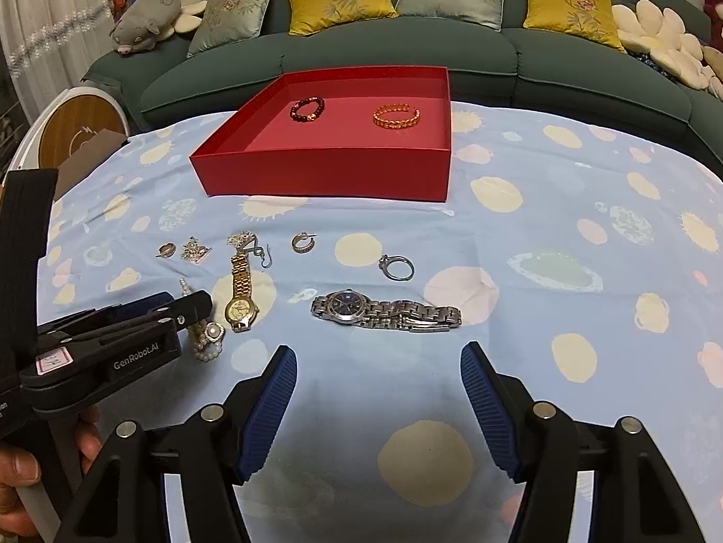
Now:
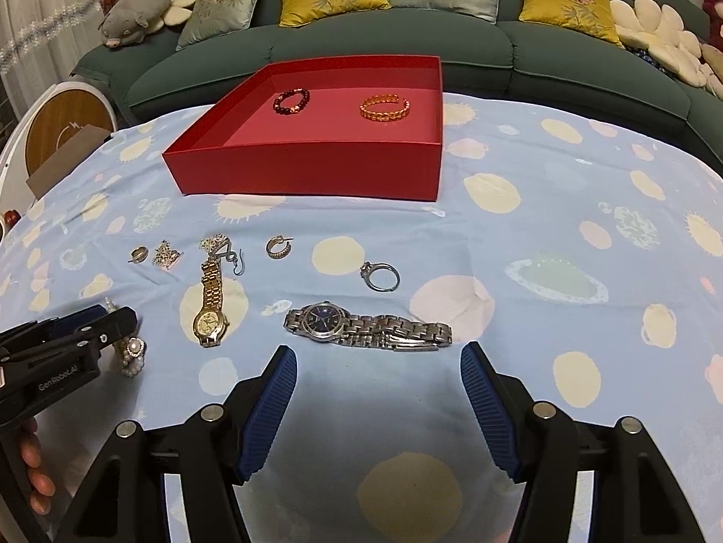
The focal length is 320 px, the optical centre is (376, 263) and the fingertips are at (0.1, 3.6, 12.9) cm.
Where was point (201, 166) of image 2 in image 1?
[225, 169]
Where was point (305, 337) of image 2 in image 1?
[329, 321]
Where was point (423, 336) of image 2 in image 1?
[435, 318]
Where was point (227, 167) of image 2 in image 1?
[250, 170]
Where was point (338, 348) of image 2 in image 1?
[359, 330]
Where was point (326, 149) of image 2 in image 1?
[346, 154]
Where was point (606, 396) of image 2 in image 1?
[603, 375]
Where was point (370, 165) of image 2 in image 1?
[386, 169]
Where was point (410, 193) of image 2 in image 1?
[422, 194]
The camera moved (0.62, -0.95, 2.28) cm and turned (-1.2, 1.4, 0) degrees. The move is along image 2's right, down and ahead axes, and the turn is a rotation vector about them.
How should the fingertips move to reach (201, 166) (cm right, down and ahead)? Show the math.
Same point in image 1: (225, 169)
Lens distortion: too large to triangulate
Depth ≈ 23.3 cm
Right of the camera ≈ -14.9 cm
Down from the camera ≈ -8.2 cm
Offset = (right, down, depth) - fingertips = (-14.9, -8.2, 23.3) - (0.1, 3.6, 12.9) = (-15.0, -11.8, 10.4) cm
Between the fingers? no
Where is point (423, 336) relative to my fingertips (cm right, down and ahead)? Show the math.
Same point in image 1: (435, 318)
Lens distortion: small
Without the rotation = (435, 318) rotated by (1.2, -1.4, 0) degrees = (427, 311)
Shift in y = 311 - 336 = -25 px
Pixels from centre = 311 - 263 = 48 px
Depth = (focal length * move down - pixels from centre * move ahead) / shift = (320 * (-0.95) - 48 * 2.28) / (-25) = (-304 - 109.44) / (-25) = -413.44 / (-25) = 16.5 cm
Right of the camera = (x - centre x) * depth / focal length = (423 - 376) * 16.5 / 320 = 2.4 cm
Down from the camera = (y - centre y) * depth / focal length = (336 - 263) * 16.5 / 320 = 3.8 cm
Offset = (right, down, depth) - fingertips = (2.4, 3.8, 16.5) - (0.1, 3.6, 12.9) = (2.3, 0.2, 3.6) cm
Between the fingers? no
